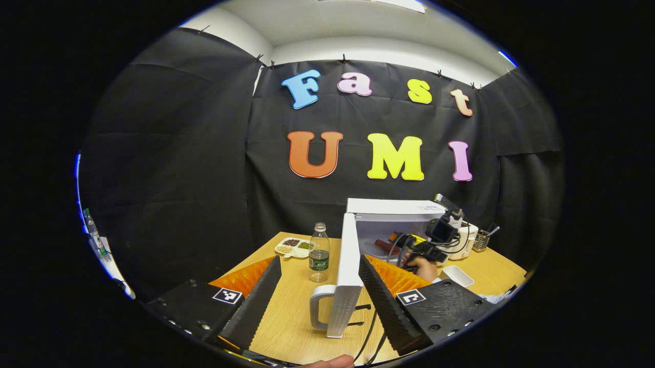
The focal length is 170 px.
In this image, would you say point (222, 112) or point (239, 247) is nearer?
point (222, 112)

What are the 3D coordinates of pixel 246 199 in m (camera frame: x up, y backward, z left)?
(-0.081, -0.810, 0.425)

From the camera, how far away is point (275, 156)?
82.7cm

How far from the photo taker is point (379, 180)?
817 mm

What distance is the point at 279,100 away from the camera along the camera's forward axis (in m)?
0.82

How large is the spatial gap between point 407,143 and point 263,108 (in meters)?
0.85

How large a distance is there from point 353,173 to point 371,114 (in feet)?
1.30

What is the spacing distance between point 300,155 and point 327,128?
0.22 metres

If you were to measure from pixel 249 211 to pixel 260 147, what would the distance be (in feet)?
1.33

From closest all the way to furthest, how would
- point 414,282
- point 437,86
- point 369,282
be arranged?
1. point 414,282
2. point 369,282
3. point 437,86

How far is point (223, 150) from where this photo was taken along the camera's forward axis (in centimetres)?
66.4

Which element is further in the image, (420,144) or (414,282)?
(420,144)

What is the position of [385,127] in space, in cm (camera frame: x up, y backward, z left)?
(37.0, -80.9, -33.5)

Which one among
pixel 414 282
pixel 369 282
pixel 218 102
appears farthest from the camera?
pixel 218 102

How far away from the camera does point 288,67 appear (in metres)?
0.81

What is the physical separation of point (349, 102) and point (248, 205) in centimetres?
86.6

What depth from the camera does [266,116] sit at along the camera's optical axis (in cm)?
81.7

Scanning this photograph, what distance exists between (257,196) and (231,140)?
370mm

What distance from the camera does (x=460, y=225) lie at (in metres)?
0.31

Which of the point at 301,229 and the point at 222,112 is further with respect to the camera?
the point at 301,229

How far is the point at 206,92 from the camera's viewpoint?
50.0cm

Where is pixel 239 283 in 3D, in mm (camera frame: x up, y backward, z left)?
(-77, -82, 59)

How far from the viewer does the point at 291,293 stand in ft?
1.13
